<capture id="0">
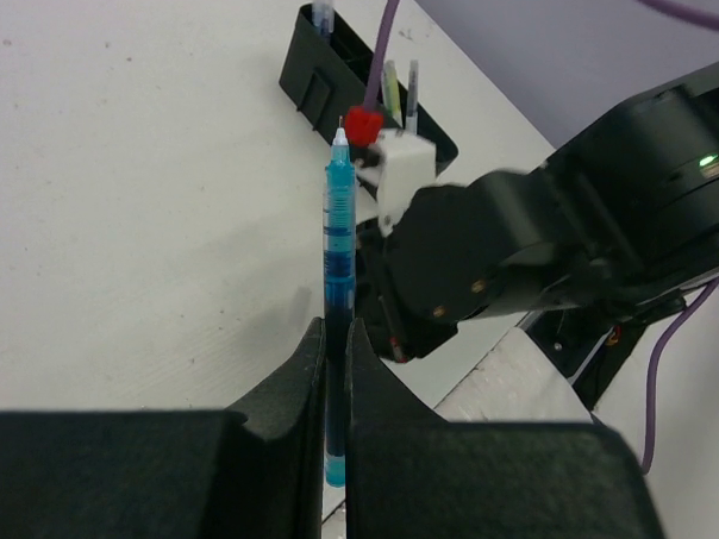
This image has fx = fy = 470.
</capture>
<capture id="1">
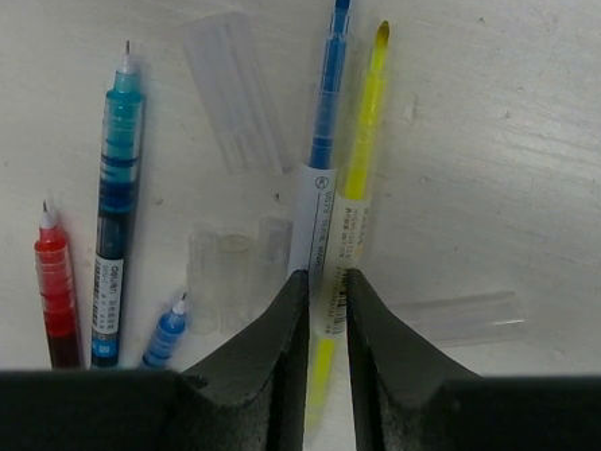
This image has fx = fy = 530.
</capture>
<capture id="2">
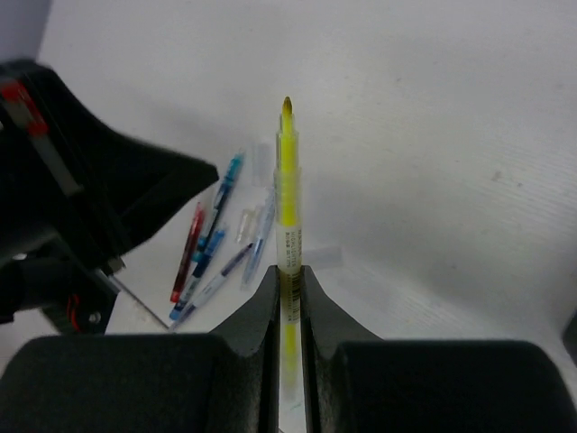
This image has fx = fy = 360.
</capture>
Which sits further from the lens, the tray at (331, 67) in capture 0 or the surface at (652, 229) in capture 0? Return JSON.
{"answer": "tray at (331, 67) in capture 0"}
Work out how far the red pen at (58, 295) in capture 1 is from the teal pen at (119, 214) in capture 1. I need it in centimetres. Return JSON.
{"answer_cm": 4.1}
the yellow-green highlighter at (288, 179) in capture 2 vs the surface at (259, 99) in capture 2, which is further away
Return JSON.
{"answer": "surface at (259, 99) in capture 2"}
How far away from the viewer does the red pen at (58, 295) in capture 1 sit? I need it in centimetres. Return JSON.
{"answer_cm": 17.4}
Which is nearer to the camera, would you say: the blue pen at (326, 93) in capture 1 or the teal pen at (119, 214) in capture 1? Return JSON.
{"answer": "blue pen"}
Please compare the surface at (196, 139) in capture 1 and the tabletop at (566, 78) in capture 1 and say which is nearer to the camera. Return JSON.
{"answer": "tabletop at (566, 78) in capture 1"}
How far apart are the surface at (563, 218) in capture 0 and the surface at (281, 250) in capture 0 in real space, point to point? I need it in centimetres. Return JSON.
{"answer_cm": 30.8}
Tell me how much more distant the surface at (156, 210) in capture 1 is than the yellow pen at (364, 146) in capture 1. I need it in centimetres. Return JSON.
{"answer_cm": 2.1}
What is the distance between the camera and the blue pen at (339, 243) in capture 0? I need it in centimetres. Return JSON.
{"answer_cm": 13.6}
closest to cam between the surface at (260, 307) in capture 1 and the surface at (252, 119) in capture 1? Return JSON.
{"answer": "surface at (252, 119) in capture 1"}
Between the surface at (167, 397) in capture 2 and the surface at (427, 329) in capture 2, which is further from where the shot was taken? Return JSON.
{"answer": "surface at (427, 329) in capture 2"}
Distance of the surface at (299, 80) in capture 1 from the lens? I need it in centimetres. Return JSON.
{"answer_cm": 13.4}
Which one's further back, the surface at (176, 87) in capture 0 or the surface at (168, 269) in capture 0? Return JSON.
{"answer": "surface at (176, 87) in capture 0"}
